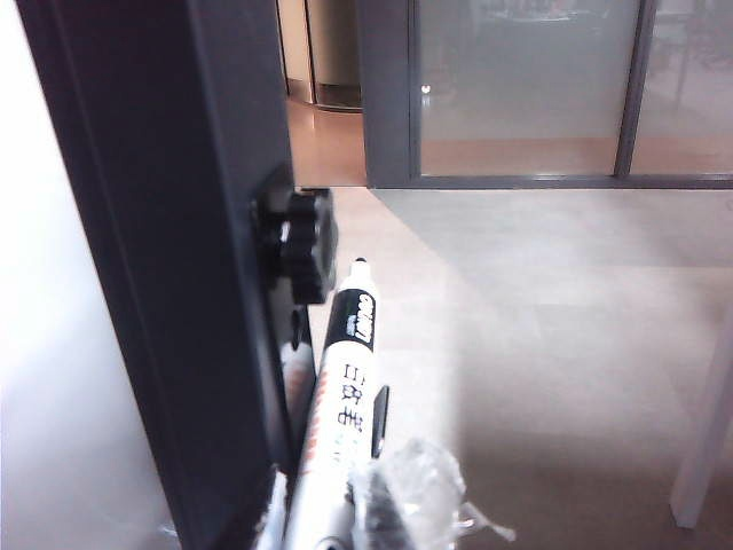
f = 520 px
Looking at this photo, is pixel (430, 215) or pixel (362, 254) farther from where the picture was taken?
pixel (430, 215)
Would you say pixel (611, 167) lies more than 2.1 m from where the camera is?
Yes
Need to know the nearer one: pixel (654, 154) or pixel (629, 489).
pixel (629, 489)
Which is further off, pixel (543, 274) or pixel (679, 372)?
pixel (543, 274)
